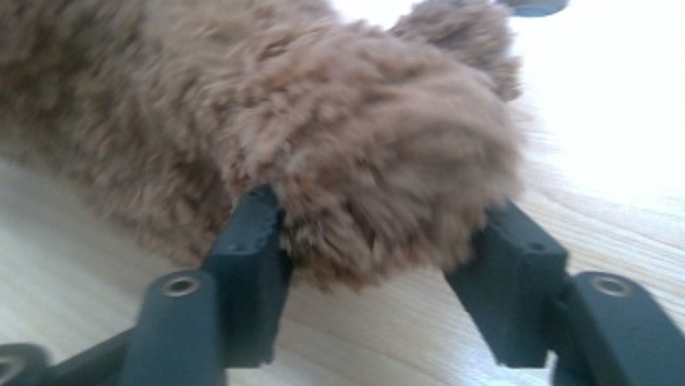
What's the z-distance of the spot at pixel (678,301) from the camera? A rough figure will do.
6 inches

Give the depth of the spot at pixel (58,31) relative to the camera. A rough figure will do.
5 inches

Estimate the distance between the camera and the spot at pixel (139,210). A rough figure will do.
5 inches

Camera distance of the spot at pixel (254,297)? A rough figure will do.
3 inches

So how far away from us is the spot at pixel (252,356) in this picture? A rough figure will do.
3 inches

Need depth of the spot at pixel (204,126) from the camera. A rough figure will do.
4 inches

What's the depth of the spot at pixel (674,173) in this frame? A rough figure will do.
7 inches

